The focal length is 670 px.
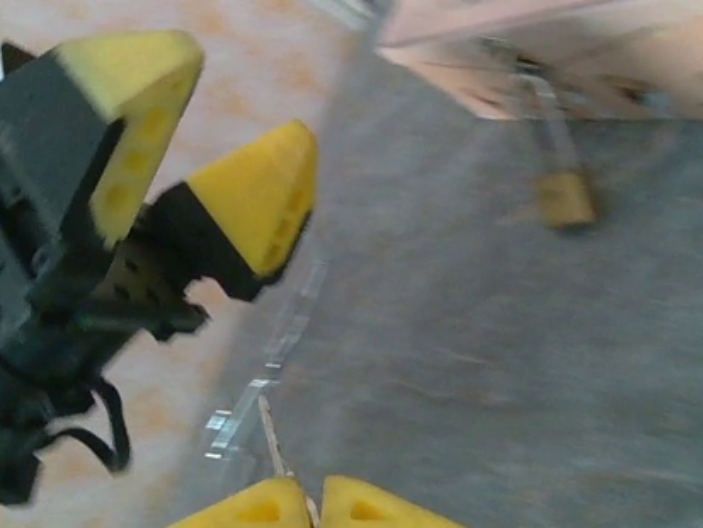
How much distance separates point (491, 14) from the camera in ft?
0.97

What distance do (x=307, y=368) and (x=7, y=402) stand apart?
0.904 ft

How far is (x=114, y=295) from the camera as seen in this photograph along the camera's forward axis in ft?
0.71

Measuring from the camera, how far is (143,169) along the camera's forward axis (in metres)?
0.20

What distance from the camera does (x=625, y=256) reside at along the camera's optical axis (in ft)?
0.95

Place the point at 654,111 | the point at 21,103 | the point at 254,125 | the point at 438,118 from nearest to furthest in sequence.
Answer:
the point at 21,103 < the point at 654,111 < the point at 438,118 < the point at 254,125

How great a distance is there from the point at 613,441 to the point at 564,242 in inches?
4.06

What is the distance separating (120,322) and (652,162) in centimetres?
23.4

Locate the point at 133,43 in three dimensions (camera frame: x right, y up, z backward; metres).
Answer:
(-0.064, 0.065, -0.192)

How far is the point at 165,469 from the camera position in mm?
714

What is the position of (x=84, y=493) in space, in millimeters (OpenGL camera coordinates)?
(-278, -238, -675)

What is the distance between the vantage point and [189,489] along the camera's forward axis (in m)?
0.59

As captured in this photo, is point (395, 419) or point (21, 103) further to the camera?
point (395, 419)

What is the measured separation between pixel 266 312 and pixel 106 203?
0.43m

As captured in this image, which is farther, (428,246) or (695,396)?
(428,246)

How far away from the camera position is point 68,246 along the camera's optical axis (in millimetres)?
184

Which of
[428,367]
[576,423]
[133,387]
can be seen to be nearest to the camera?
[576,423]

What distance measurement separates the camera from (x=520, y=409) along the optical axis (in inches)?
11.92

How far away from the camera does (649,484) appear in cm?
23.7

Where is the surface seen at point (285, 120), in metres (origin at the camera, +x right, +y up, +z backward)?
(-0.079, 0.170, -0.785)

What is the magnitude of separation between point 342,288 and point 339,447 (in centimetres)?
13.0

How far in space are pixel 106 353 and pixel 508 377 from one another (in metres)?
0.18
